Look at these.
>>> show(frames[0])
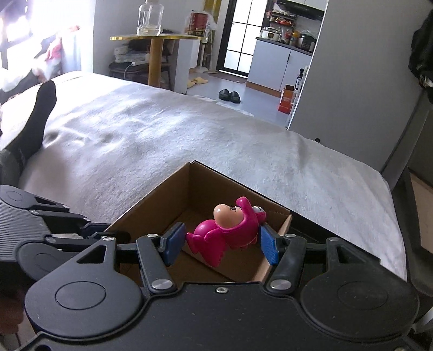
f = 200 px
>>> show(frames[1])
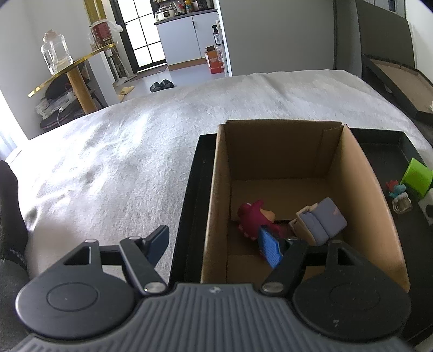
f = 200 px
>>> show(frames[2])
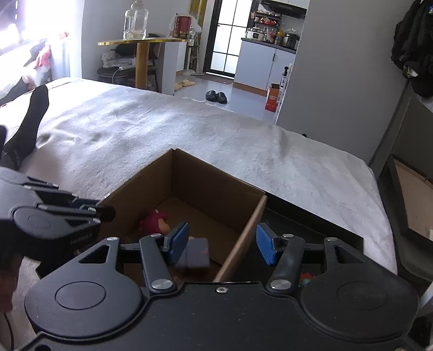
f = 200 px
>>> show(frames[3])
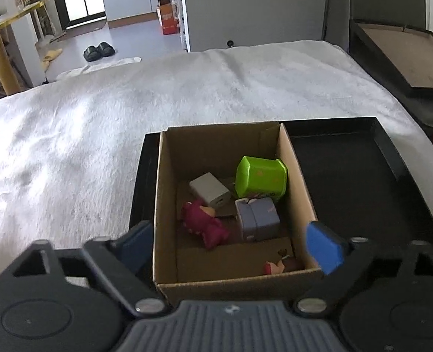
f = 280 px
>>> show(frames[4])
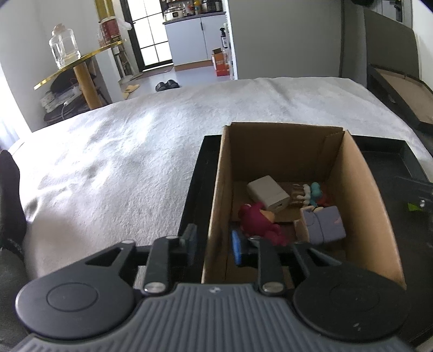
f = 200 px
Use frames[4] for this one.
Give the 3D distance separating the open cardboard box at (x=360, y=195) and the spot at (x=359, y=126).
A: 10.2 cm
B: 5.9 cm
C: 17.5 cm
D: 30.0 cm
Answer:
D
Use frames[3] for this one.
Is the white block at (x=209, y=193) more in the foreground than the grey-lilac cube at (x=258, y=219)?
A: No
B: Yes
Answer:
A
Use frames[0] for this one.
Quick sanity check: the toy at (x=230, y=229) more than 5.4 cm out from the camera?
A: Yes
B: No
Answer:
A
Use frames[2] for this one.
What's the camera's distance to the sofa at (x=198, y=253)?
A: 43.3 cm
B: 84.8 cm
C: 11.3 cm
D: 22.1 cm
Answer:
D
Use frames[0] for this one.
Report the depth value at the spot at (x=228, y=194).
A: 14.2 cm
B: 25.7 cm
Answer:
B
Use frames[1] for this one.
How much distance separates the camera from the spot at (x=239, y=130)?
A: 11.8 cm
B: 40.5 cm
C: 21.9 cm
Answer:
C
